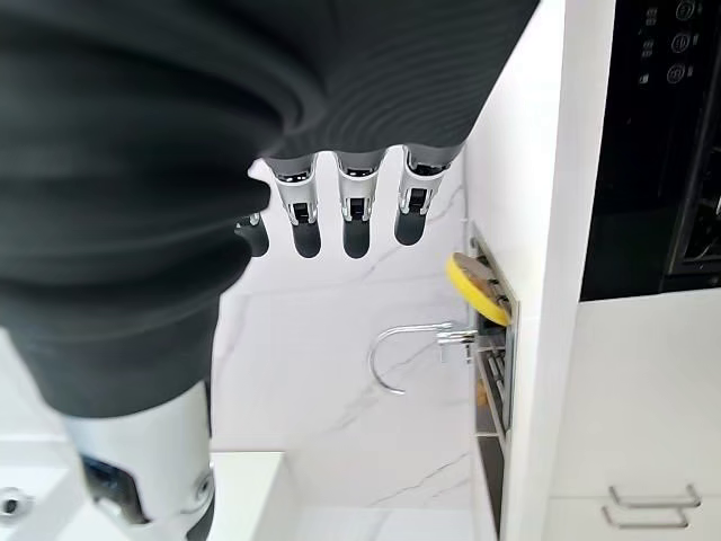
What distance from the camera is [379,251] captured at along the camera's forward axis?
102.5cm

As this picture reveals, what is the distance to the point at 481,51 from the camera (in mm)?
72

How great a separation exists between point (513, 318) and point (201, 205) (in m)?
0.580

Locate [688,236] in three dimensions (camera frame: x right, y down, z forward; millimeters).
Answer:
(381, -59, 387)

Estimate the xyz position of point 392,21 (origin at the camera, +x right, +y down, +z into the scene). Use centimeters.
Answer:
(0.9, -4.6, 6.2)

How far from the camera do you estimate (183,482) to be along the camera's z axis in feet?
0.238

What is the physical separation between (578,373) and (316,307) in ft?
2.446

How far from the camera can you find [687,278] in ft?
1.349

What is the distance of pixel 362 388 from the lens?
49.90 inches

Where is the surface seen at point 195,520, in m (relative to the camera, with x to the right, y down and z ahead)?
(-0.032, 0.051, 0.078)

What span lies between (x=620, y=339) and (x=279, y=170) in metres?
0.515

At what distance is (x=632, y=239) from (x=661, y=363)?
0.200 m

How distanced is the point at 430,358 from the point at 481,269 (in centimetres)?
59.9

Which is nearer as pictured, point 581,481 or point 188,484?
point 188,484

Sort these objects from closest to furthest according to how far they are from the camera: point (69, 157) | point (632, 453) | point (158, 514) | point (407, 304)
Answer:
point (69, 157)
point (158, 514)
point (632, 453)
point (407, 304)

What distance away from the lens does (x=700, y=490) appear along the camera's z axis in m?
0.574

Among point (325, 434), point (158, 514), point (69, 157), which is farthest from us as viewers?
point (325, 434)

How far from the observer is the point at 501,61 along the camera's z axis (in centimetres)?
7.7

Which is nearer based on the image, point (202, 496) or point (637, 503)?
point (202, 496)

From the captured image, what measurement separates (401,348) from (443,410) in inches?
12.45

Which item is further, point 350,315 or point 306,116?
point 350,315

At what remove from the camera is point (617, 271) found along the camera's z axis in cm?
41.8

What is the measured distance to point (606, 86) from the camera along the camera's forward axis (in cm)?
30.8
